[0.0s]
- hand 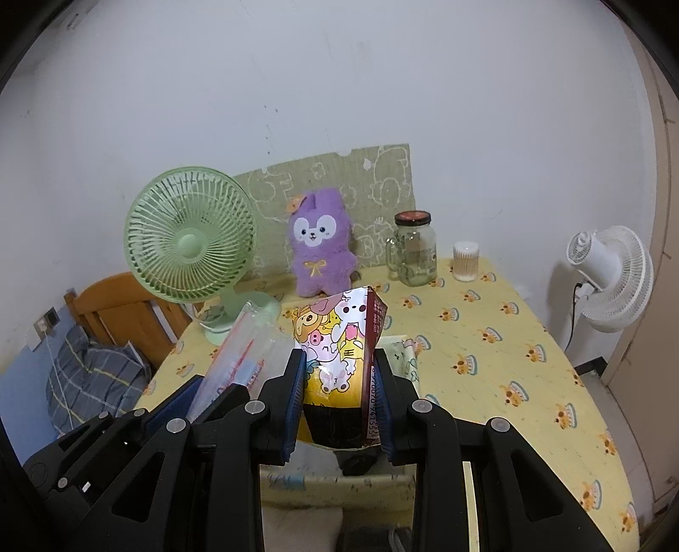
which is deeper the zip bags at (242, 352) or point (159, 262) point (159, 262)
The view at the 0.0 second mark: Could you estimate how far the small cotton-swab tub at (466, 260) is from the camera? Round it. 0.48m
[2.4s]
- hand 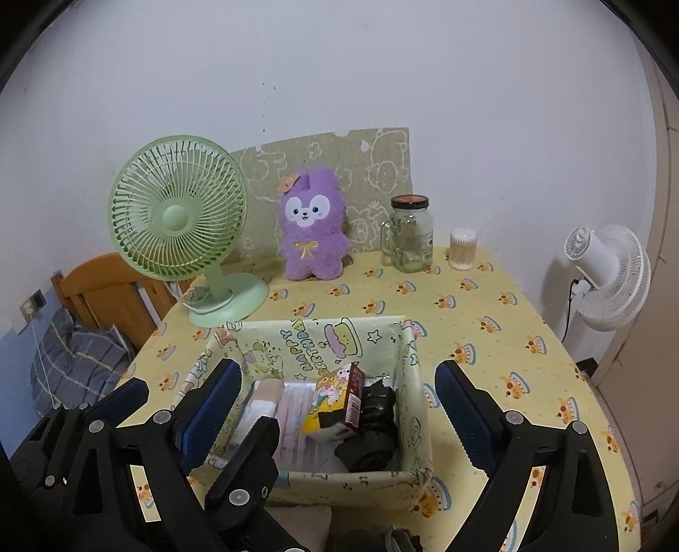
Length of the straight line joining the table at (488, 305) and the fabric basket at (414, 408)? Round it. 0.30m
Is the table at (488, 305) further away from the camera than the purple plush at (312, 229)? no
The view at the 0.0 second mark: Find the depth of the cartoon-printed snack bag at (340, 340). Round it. 0.11m
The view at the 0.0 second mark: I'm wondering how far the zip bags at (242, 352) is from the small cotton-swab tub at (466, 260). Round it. 0.47m
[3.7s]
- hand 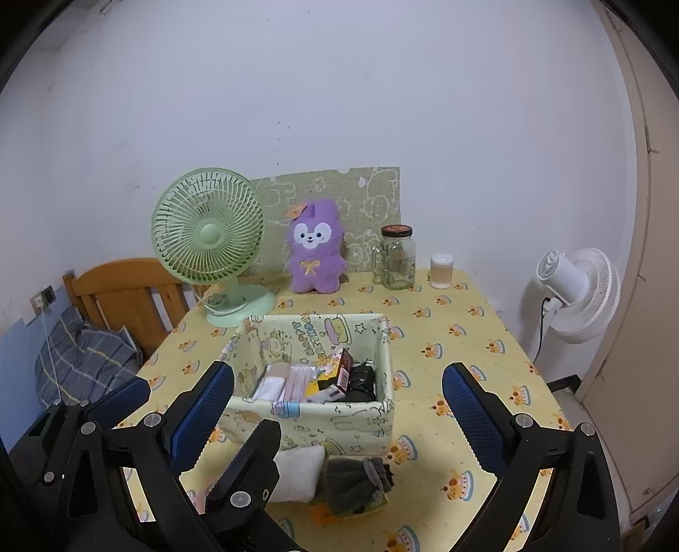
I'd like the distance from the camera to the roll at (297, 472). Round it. 0.19m
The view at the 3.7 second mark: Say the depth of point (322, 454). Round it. 0.23m
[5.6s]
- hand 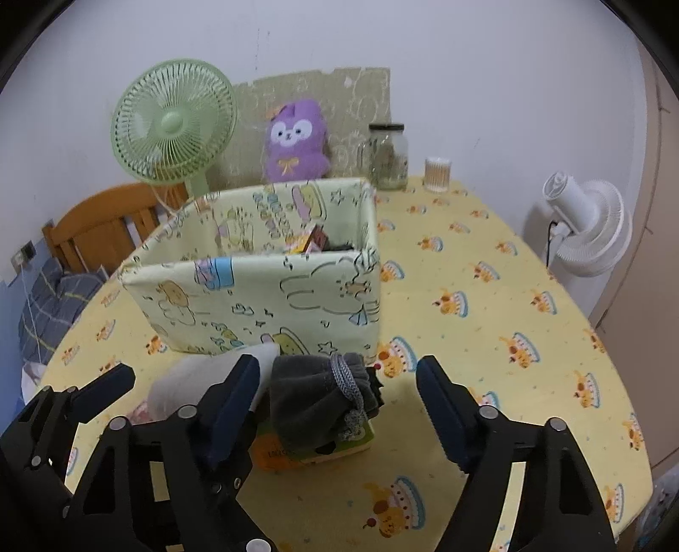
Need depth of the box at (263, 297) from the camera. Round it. 0.15m
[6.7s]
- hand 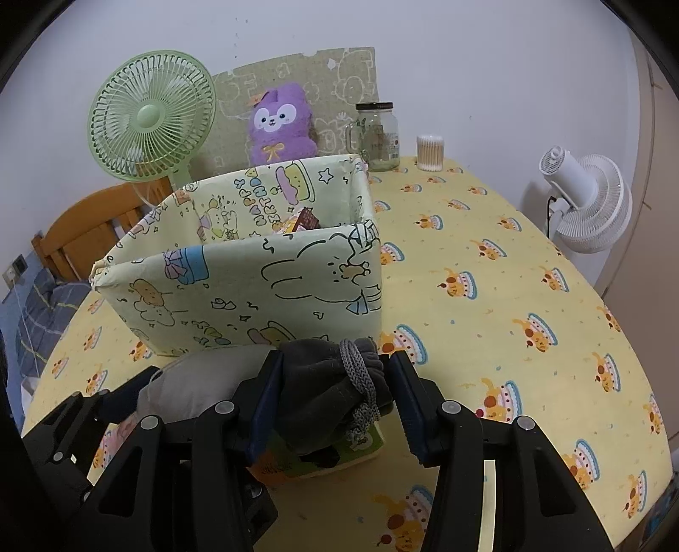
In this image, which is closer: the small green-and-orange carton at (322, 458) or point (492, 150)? the small green-and-orange carton at (322, 458)
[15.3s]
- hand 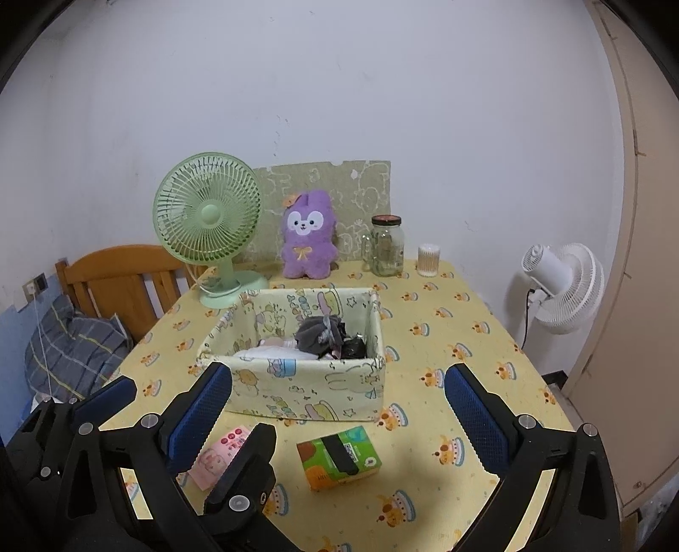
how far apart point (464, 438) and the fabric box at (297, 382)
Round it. 0.20m
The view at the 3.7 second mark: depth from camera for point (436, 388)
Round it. 0.33m
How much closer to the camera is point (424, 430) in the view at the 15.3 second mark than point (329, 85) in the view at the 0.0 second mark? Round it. 0.17m
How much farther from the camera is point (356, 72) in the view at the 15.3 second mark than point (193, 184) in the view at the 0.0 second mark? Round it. 0.20m
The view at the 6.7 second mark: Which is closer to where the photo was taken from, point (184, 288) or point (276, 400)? point (276, 400)
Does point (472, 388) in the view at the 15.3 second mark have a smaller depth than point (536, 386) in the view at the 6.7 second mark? yes
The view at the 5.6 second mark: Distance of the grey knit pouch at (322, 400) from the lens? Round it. 0.12m
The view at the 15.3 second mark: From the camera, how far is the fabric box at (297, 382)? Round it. 0.24m
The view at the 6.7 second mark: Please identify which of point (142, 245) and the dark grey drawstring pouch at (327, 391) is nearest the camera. the dark grey drawstring pouch at (327, 391)
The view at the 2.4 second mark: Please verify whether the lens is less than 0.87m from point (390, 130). yes
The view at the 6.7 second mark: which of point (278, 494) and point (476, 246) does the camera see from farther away point (476, 246)
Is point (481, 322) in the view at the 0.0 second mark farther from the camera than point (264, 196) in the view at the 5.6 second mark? yes
